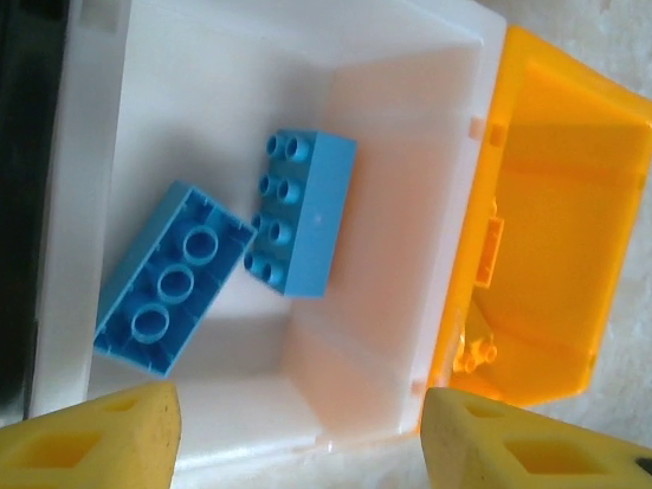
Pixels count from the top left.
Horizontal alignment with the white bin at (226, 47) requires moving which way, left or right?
left

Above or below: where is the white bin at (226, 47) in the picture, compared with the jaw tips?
above

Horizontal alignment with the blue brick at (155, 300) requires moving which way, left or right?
left

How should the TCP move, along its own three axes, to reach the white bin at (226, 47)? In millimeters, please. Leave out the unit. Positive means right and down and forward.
(-29, -60, 119)

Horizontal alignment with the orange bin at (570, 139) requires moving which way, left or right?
right

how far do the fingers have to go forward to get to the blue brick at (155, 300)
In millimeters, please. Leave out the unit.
68

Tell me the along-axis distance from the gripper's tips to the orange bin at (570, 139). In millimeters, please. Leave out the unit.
155

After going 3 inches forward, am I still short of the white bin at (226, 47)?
yes

